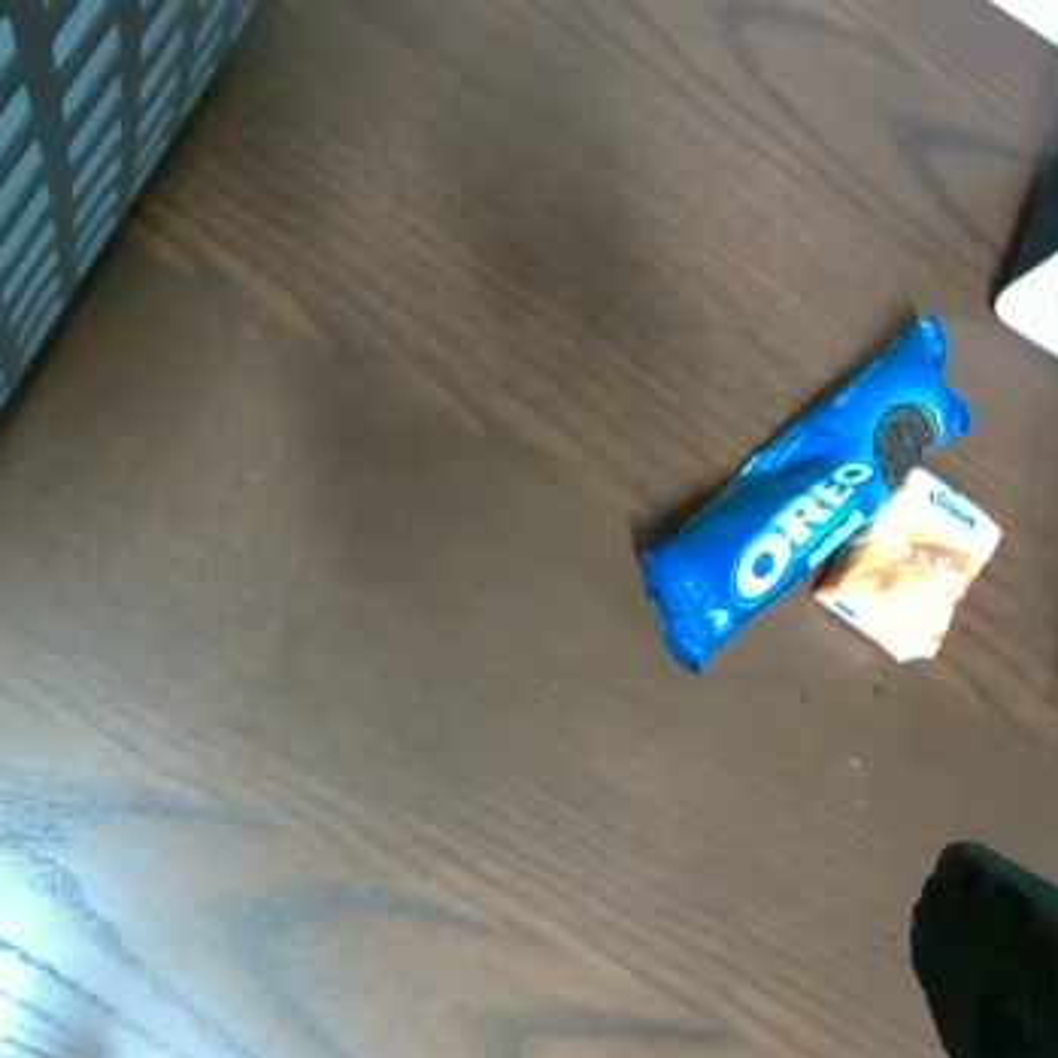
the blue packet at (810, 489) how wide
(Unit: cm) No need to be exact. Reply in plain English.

Looks like 5 centimetres.

